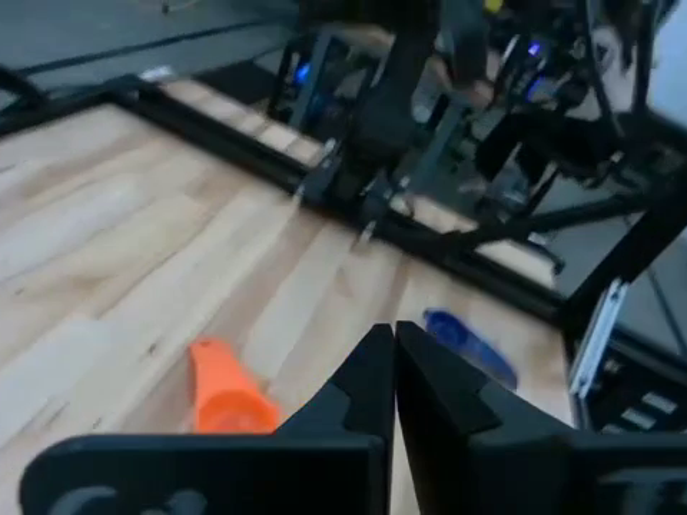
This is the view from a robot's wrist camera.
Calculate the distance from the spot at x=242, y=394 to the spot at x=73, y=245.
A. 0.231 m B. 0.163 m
A
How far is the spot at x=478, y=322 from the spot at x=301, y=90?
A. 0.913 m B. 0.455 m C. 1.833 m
C
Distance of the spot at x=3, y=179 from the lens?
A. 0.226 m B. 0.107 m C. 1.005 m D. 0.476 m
D
